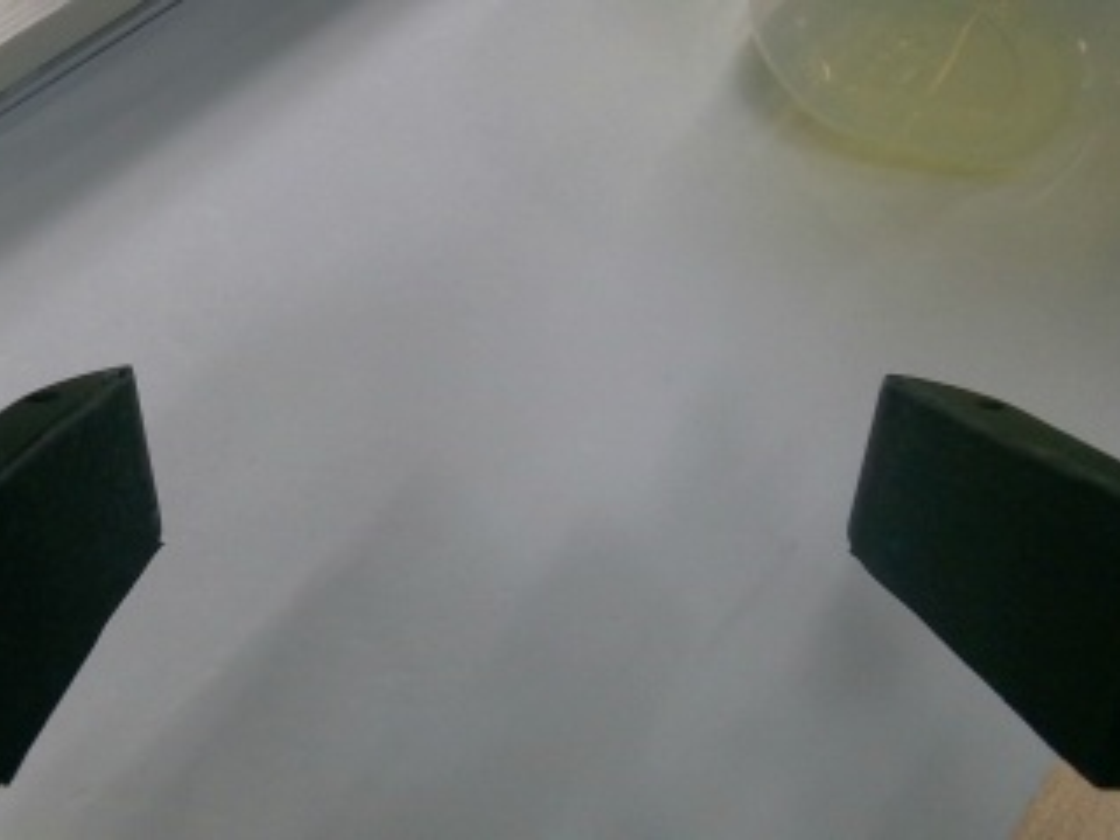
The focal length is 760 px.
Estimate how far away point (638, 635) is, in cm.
12.1
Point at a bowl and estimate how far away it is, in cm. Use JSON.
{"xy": [939, 78], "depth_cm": 17.1}
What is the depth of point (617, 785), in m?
0.111
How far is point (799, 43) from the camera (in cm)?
18.0
